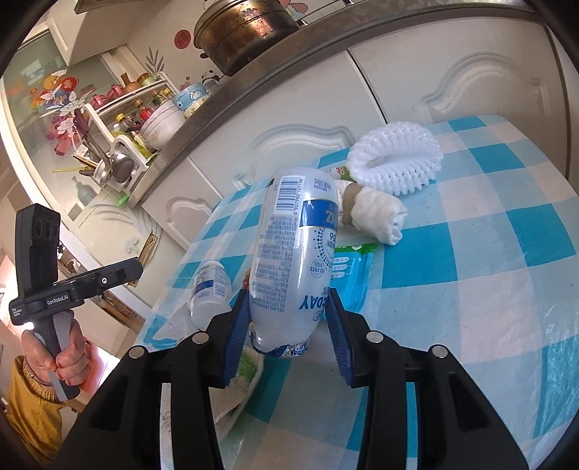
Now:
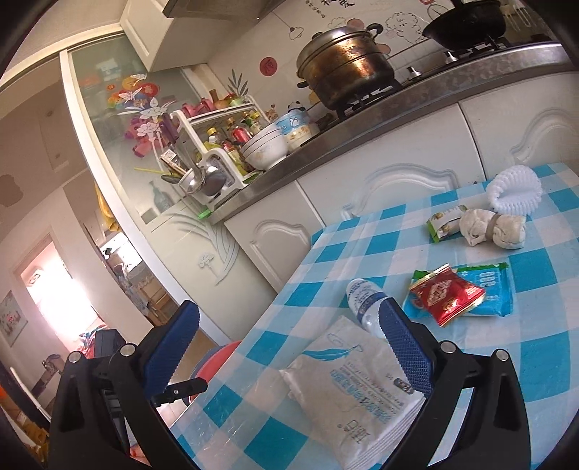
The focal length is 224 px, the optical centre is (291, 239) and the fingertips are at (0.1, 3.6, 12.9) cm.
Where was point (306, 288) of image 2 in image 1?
[188, 268]
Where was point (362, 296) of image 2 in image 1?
[194, 283]
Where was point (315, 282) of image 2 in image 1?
[196, 262]
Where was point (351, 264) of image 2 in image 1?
[224, 240]
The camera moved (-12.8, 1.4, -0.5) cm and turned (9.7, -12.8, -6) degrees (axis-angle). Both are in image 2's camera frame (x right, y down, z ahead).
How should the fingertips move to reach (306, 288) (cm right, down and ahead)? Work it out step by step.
Match in image 1: (188, 268)
Lens distortion: too large to triangulate
Estimated depth ≈ 37.9 cm
Right of the camera ≈ 2.6 cm
Down from the camera ≈ 8.5 cm
From the fingertips = (right, down, depth) - fingertips = (2.6, 8.5, 37.9) - (0.1, 3.6, 12.9) = (2.5, 4.9, 25.0) cm
Is that point where the fingertips would close? no
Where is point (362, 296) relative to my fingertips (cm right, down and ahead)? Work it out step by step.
Match in image 1: (194, 283)
Lens distortion: too large to triangulate
Estimated depth ≈ 21.7 cm
Right of the camera ≈ 7.3 cm
Down from the camera ≈ 5.9 cm
From the fingertips = (right, down, depth) - fingertips = (7.3, 5.9, 21.7) - (0.1, 3.6, 12.9) = (7.2, 2.3, 8.8) cm
Is that point where the fingertips would close? no
